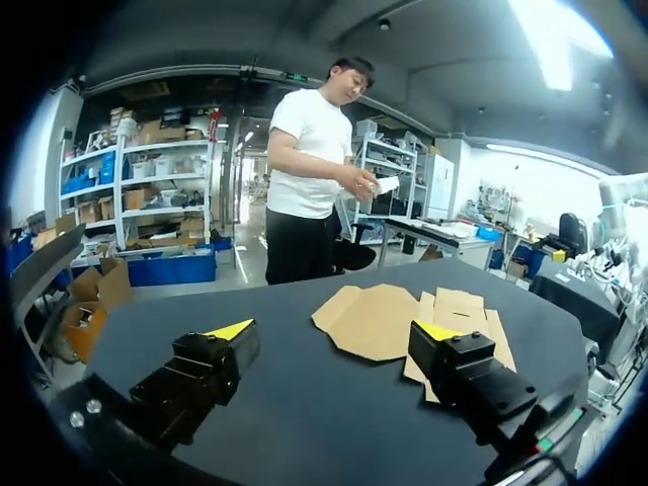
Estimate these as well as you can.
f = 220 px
The flat box at (405, 319) and the spot at (261, 255): how much farther off is the second one? Round it.
2.3 metres

i need the depth for the spot at (208, 110)
Round it.
2.4 metres

Give me the range from the camera to the spot at (359, 163). Round it.
3.0 metres

What is the distance between the camera and the spot at (448, 230)? Round it.
1.5 metres

